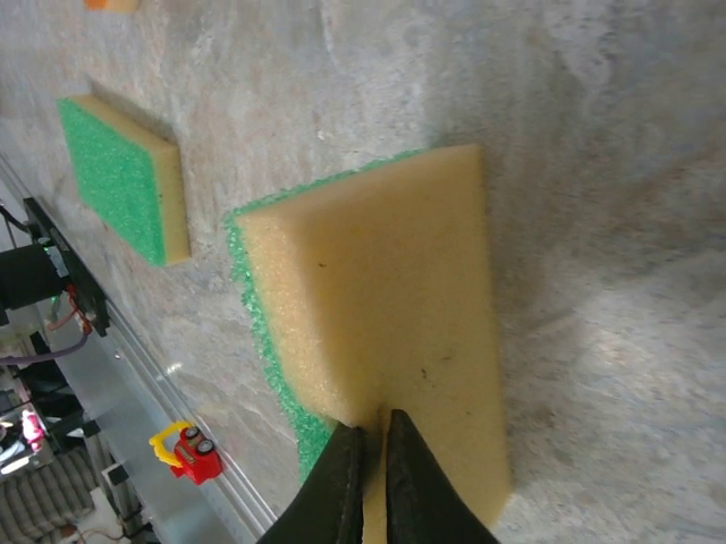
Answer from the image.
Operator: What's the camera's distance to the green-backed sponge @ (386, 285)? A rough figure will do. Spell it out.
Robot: Three inches.
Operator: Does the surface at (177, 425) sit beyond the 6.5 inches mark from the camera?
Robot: Yes.
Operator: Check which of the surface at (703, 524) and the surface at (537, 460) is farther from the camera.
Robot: The surface at (537, 460).
